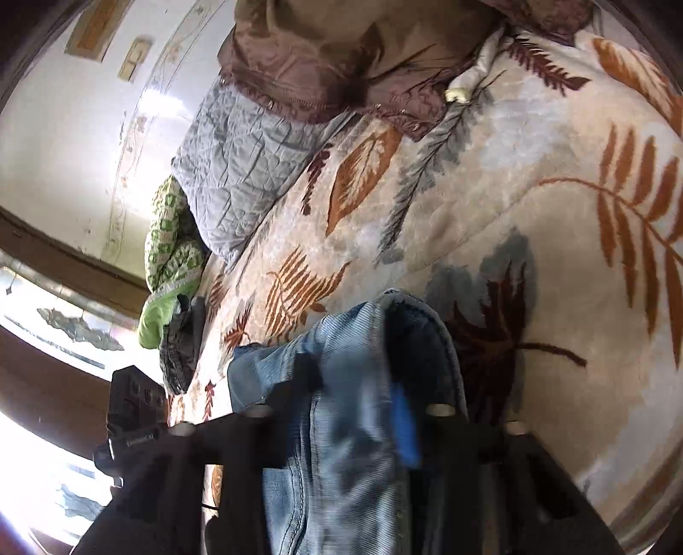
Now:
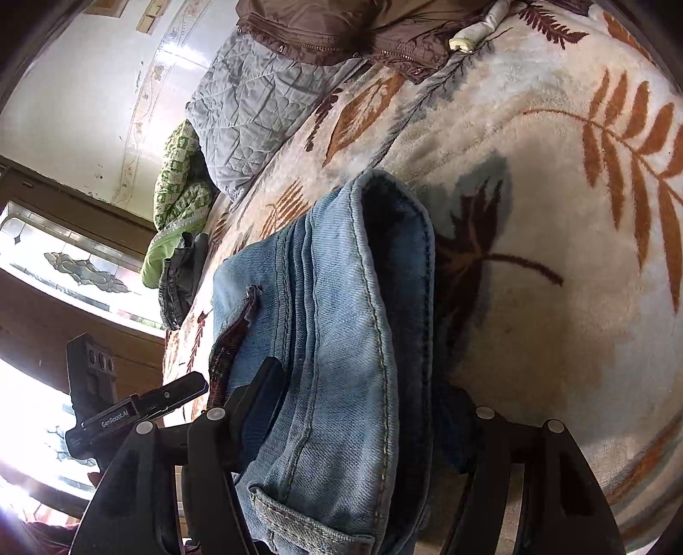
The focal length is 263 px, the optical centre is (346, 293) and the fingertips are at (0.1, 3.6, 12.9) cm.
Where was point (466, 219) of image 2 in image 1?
[495, 307]
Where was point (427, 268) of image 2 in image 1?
[452, 378]
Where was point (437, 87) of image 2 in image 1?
[440, 147]
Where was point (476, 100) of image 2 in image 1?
[486, 165]
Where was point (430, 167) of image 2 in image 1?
[451, 248]
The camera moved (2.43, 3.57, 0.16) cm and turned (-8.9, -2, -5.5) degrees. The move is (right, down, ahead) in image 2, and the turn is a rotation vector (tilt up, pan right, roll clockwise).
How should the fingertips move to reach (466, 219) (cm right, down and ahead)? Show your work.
Match in image 1: (495, 307)
Lens distortion: too large to triangulate
Depth ≈ 12.8 cm
Right of the camera ≈ 6.5 cm
Down from the camera ≈ -4.0 cm
From the fingertips = (right, down, depth) − fingertips = (6.5, -4.0, 12.8) − (0.1, 3.6, 12.9) = (6.4, -7.6, -0.1) cm
Between the fingers? no
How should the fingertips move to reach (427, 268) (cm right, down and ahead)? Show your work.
Match in image 1: (452, 378)
Lens distortion: too large to triangulate
Depth ≈ 11.0 cm
Right of the camera = (x − centre x) × depth / focal length = (427 − 346) × 11.0 / 263 = 3.4 cm
Down from the camera = (y − centre y) × depth / focal length = (268 − 293) × 11.0 / 263 = -1.0 cm
From the fingertips = (right, down, depth) − fingertips = (3.4, -1.0, 11.0) − (0.1, 3.6, 12.9) = (3.3, -4.6, -1.9) cm
Between the fingers? no
